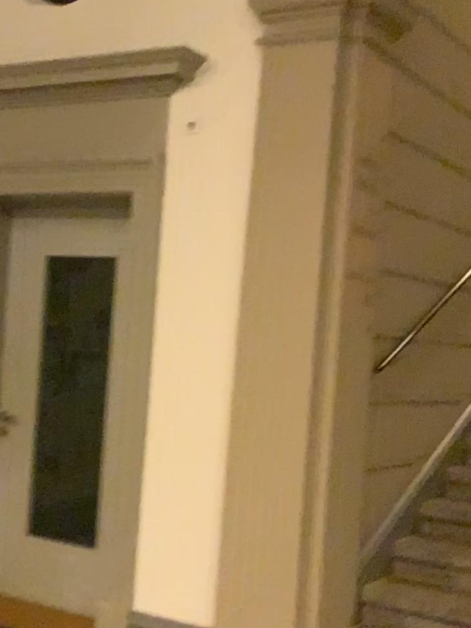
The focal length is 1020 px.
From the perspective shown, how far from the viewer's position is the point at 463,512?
5.04m

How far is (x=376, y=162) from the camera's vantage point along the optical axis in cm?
435

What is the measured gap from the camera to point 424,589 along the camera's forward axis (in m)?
4.51

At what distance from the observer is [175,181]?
4634 millimetres

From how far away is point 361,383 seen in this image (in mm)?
4408

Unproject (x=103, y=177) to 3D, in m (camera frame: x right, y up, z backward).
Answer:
(-0.64, 0.66, -4.89)

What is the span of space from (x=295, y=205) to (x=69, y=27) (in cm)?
151

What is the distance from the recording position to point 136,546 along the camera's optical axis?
4658 millimetres

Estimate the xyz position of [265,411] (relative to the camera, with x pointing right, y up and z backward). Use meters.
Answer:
(0.13, -0.41, -4.31)

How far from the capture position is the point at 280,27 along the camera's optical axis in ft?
14.0

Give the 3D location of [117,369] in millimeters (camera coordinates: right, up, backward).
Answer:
(-565, -262, -4866)

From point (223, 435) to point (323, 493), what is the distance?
1.76ft

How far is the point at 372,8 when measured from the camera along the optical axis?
4.24 metres

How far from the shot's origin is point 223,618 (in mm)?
4422

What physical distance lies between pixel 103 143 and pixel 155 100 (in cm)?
35
